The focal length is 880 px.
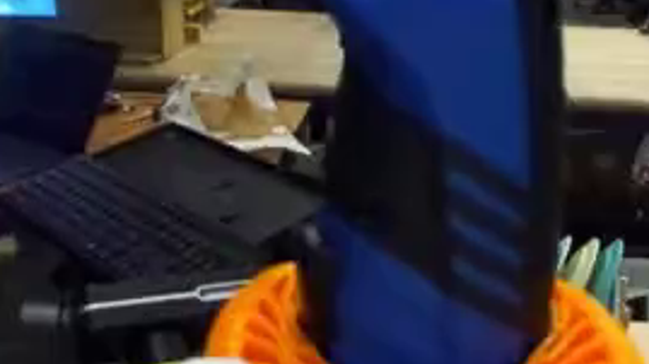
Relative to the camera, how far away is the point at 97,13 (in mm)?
2288

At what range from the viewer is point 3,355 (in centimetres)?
239.6

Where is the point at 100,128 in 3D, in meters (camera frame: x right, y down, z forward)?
(-0.435, -0.102, 1.804)

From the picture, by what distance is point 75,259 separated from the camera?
3.440 ft

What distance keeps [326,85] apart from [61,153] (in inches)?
27.48

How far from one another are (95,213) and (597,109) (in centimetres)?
144.1

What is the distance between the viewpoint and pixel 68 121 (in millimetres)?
1702

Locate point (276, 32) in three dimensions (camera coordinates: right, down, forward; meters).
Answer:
(-0.138, -0.444, 2.701)

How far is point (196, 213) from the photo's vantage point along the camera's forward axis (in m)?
1.10

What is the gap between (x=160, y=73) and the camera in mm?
2223

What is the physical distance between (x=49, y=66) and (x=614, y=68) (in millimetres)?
1489

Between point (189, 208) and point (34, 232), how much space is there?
0.619ft

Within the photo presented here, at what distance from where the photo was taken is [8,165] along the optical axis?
5.235 feet

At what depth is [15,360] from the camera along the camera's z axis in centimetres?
237.0

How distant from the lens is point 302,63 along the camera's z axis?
92.30 inches

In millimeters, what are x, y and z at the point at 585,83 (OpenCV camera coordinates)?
(684, -260, 2275)

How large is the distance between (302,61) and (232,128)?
2.304 ft
